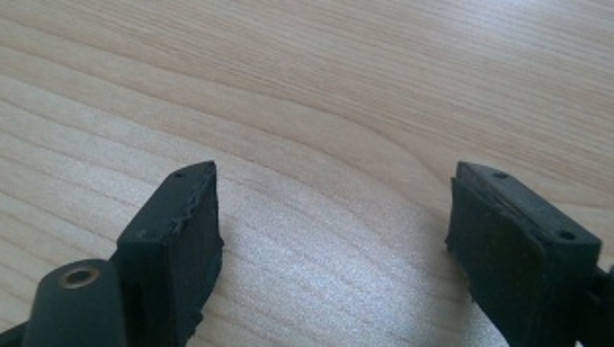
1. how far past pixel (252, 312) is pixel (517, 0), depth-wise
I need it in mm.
Around 56 mm.
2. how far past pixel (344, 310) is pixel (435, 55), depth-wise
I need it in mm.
Around 41 mm.
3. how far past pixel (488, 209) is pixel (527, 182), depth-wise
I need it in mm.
Around 41 mm.
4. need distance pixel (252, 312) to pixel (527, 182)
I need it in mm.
Around 83 mm.
